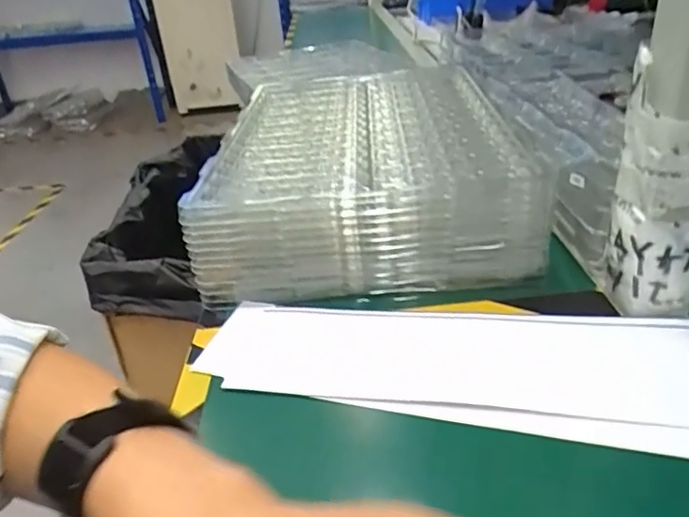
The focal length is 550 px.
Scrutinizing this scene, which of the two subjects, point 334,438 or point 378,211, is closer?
point 334,438

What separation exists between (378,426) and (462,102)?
41.0 cm

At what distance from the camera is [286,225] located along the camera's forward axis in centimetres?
39.4

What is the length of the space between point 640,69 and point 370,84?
0.41 m

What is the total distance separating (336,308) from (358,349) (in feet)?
0.13

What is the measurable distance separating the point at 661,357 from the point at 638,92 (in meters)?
0.17

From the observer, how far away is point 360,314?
1.338 ft

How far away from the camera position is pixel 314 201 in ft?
1.28

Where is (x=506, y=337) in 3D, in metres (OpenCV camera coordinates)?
(0.114, 0.056, 0.392)

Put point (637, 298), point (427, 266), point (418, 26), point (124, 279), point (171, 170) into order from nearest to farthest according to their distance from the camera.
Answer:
point (637, 298) < point (427, 266) < point (124, 279) < point (171, 170) < point (418, 26)

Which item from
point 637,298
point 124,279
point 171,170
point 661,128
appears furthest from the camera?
point 171,170

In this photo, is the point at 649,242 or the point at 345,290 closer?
the point at 649,242

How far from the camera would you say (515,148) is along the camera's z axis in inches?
17.44

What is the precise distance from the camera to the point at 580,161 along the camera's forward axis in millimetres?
413

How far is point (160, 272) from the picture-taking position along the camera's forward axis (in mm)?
760

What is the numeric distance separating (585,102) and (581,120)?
0.141 ft

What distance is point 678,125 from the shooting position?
0.998 feet

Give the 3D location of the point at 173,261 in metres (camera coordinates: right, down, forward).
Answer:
(-0.236, 0.005, 0.765)

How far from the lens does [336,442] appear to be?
0.34 meters

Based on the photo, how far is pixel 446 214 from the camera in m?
0.39

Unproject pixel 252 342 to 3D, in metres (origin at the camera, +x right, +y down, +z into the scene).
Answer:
(-0.075, 0.069, 0.452)

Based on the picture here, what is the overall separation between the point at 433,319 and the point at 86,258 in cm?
59.3

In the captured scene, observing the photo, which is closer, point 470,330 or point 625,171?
point 625,171
